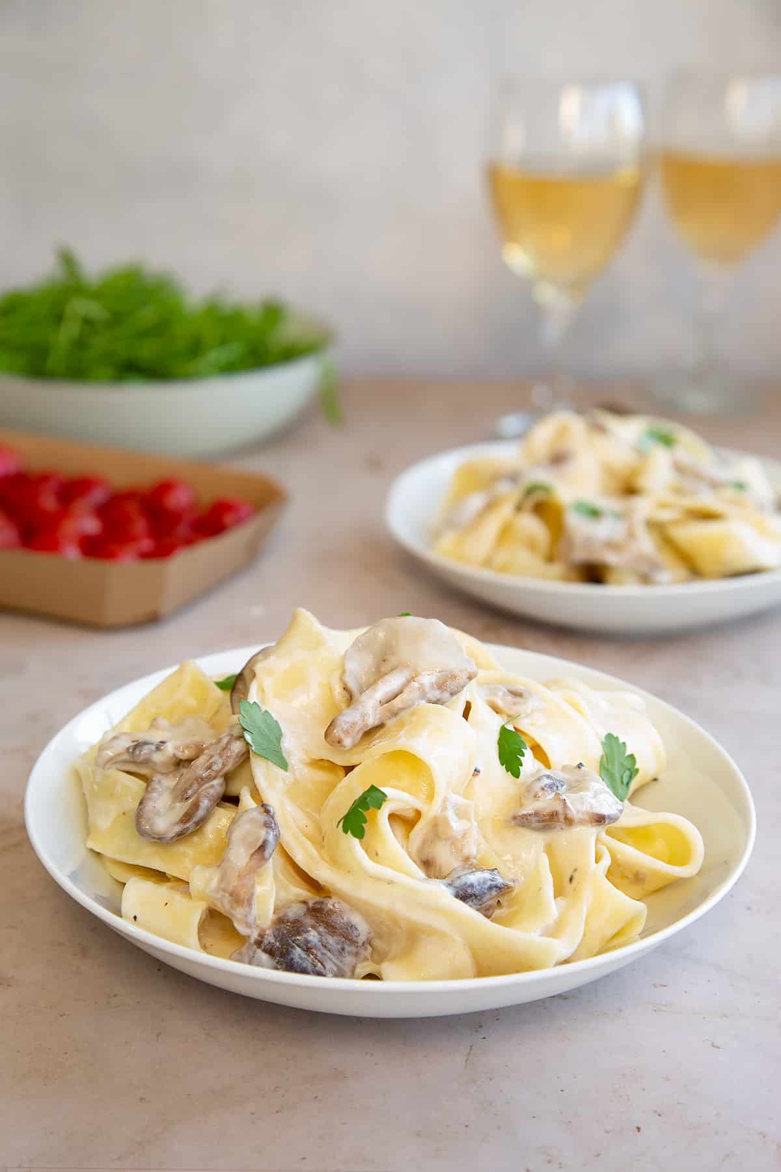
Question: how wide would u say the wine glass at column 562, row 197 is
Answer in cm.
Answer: 7.8 cm

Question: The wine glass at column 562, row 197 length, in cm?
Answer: 19.1 cm

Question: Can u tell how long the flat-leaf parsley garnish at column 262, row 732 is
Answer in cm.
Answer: 2.6 cm

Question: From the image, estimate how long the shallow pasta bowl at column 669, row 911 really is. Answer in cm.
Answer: 21.7 cm

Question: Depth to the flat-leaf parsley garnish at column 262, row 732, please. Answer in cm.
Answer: 59.6 cm

